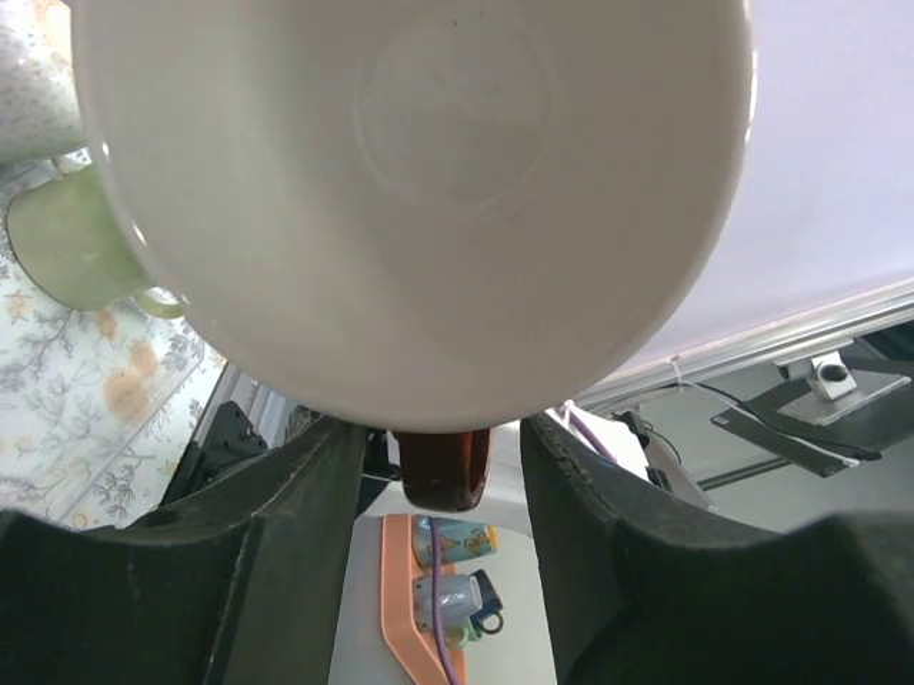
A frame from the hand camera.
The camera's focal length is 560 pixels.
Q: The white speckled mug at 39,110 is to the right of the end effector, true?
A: No.
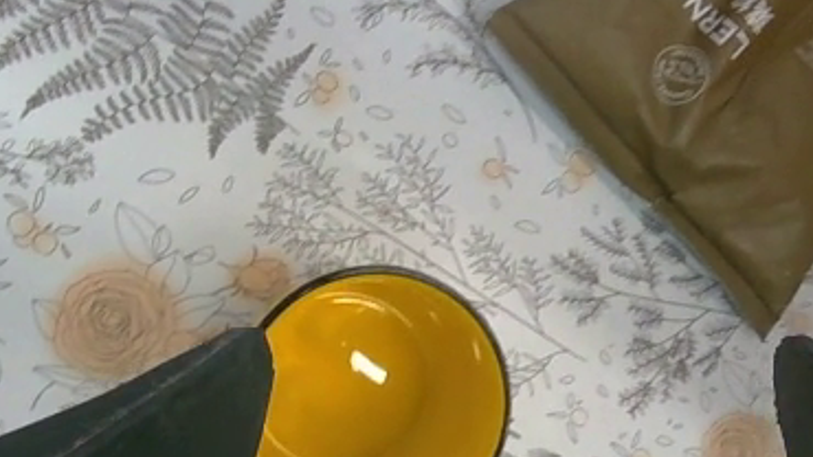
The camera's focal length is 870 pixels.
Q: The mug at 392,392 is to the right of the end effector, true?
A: No.
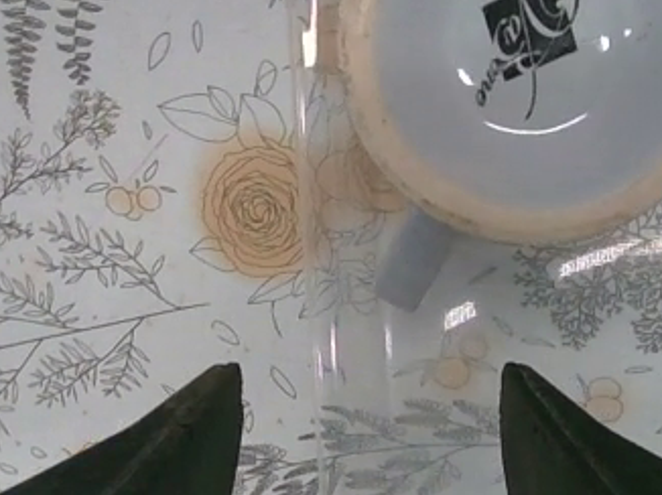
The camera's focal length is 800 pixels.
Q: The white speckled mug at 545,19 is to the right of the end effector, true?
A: Yes.
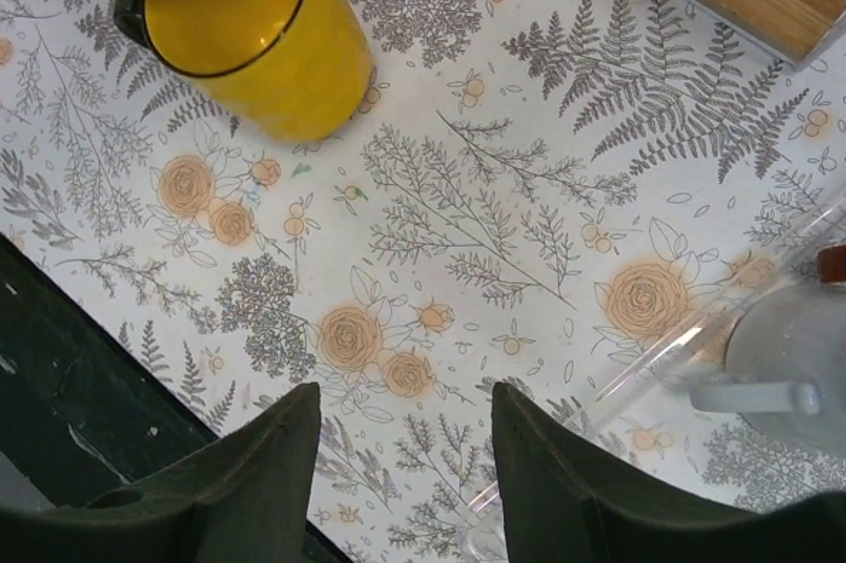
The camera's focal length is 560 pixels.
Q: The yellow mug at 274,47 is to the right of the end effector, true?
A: No.
